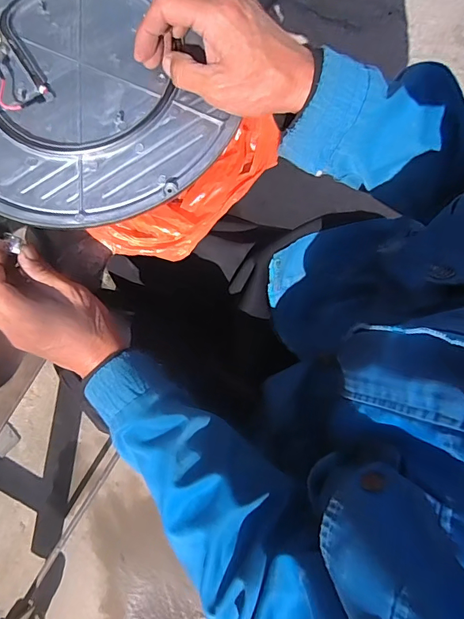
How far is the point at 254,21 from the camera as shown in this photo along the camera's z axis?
31.1cm

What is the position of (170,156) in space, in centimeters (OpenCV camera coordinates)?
(-5.5, -13.3, 36.1)

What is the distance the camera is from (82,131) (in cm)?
36.0

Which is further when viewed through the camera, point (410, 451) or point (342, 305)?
point (342, 305)

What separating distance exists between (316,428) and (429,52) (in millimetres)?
1414

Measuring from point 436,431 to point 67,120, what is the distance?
36.6cm

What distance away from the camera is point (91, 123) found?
362 millimetres

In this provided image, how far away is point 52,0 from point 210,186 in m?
0.23

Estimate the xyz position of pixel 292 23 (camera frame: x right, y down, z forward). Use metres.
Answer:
(0.181, -0.895, 1.332)

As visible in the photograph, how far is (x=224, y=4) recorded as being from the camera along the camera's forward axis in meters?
0.30

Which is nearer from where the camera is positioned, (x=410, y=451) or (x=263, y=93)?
(x=410, y=451)

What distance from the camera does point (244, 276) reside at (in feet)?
1.78

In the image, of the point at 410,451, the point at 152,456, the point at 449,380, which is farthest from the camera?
the point at 152,456

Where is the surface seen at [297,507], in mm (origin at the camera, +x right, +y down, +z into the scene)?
(52, 166, 383)

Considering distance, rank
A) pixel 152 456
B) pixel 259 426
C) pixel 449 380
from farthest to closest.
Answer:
pixel 259 426, pixel 152 456, pixel 449 380

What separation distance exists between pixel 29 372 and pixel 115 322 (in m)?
0.14

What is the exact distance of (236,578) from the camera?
0.34m

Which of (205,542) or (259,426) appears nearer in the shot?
(205,542)

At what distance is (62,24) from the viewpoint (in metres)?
0.38

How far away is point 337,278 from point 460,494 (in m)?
0.34

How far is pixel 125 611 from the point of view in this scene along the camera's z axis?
105.6cm

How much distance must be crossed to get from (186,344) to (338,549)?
0.30m

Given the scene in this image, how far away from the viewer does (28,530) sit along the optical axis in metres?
1.05
